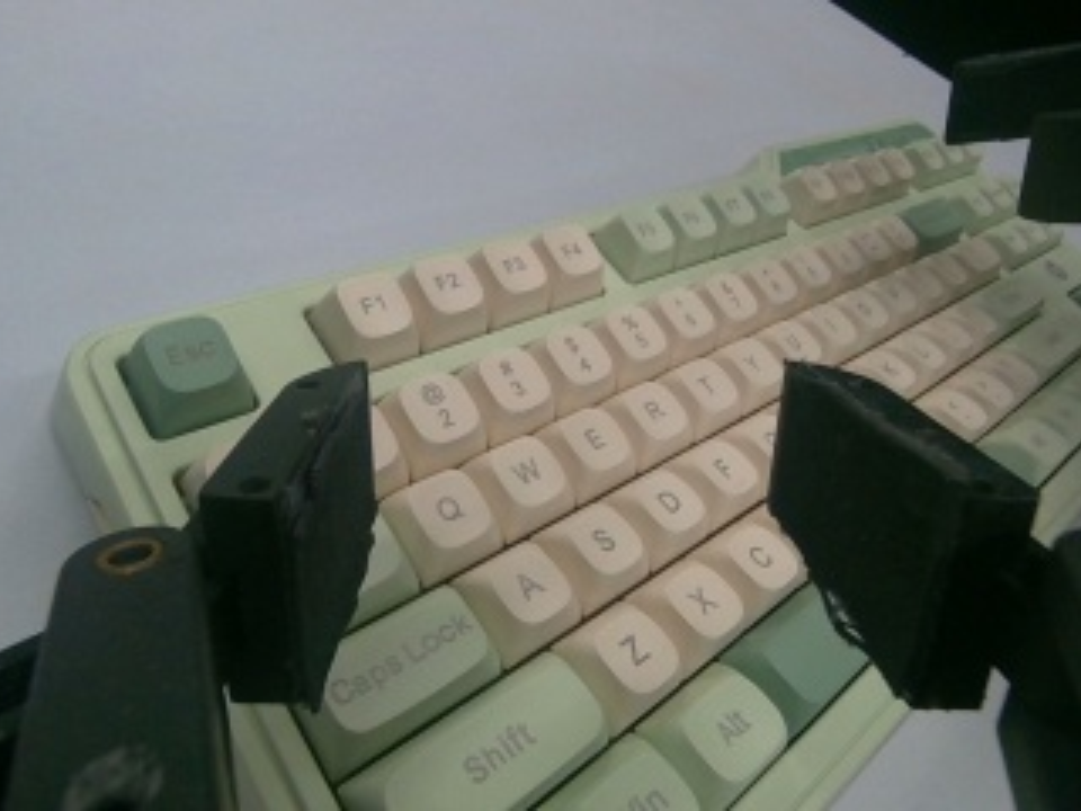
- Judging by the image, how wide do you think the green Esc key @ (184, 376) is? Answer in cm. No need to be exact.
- Maybe 2 cm.
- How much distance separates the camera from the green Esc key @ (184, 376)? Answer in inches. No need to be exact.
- It's roughly 5 in from the lens.
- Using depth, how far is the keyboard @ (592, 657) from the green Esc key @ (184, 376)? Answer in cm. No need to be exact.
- ~8 cm
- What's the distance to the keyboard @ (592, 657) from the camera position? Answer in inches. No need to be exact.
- Close to 5 in.
